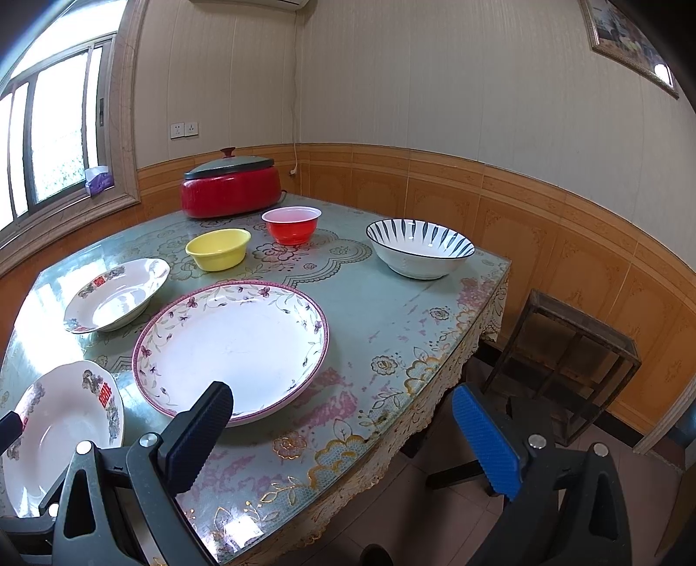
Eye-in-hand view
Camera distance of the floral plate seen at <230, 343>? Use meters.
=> From where the picture was taken, the floral plate seen at <230, 343> is about 0.271 meters away.
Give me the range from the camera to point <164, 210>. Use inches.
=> In camera coordinates, point <164, 210> has a depth of 47.0 inches.
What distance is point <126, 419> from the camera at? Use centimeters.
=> From the viewpoint of this photo, point <126, 419> is 17.7 centimeters away.
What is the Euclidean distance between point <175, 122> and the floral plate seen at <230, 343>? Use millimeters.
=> A straight line from point <175, 122> to the floral plate seen at <230, 343> would be 1486 millimeters long.
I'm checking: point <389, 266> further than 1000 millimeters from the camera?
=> No.
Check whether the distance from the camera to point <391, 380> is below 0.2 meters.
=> No.
